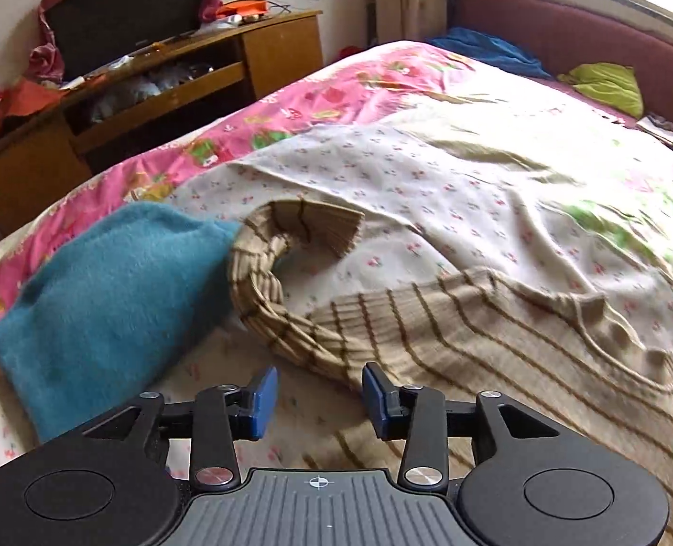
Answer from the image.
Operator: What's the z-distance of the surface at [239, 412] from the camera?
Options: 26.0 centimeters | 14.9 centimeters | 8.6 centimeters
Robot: 8.6 centimeters
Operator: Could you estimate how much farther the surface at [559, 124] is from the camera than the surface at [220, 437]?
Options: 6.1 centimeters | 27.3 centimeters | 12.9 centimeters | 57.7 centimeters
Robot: 57.7 centimeters
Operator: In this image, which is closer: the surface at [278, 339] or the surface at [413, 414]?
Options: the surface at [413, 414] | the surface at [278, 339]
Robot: the surface at [413, 414]
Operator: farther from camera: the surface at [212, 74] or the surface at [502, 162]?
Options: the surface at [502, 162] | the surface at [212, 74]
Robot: the surface at [212, 74]
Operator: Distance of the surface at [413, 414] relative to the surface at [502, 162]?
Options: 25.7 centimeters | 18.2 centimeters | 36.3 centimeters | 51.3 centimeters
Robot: 51.3 centimeters
